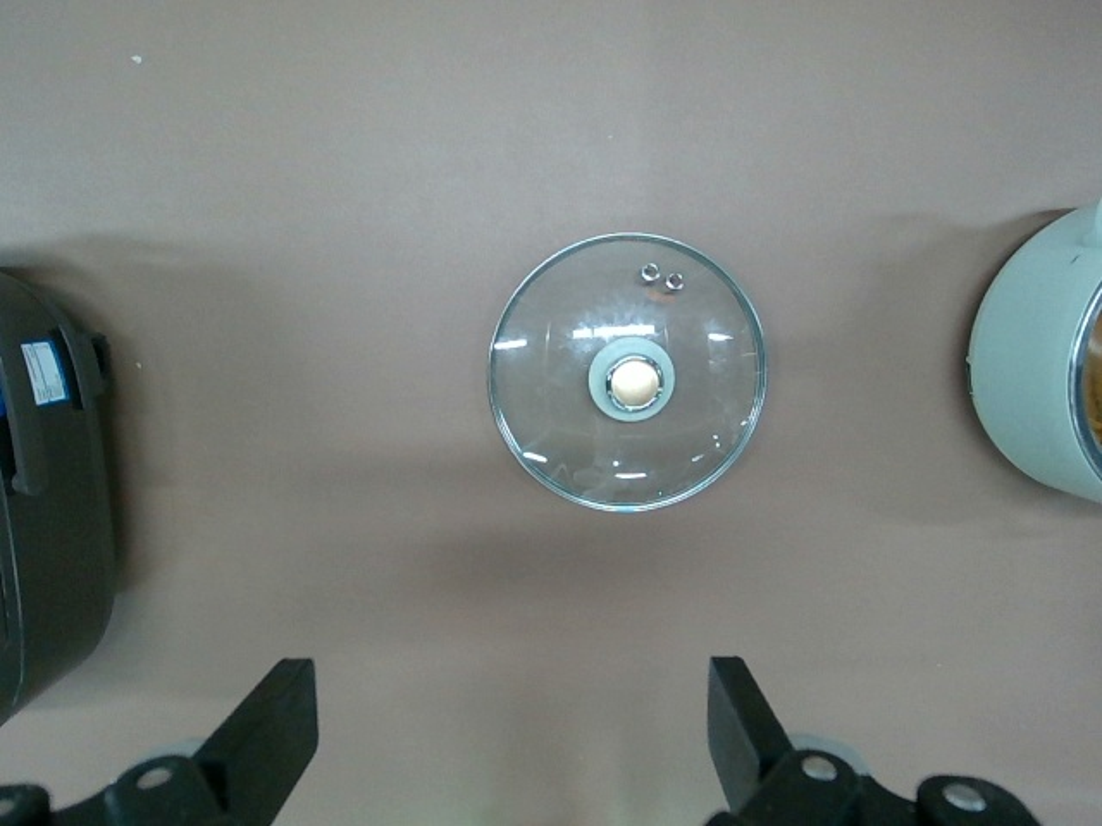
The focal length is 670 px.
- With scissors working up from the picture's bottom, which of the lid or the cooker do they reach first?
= the cooker
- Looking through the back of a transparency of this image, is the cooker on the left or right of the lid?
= right
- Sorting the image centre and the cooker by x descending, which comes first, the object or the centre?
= the centre
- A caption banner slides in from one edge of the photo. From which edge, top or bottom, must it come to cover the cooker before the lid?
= bottom
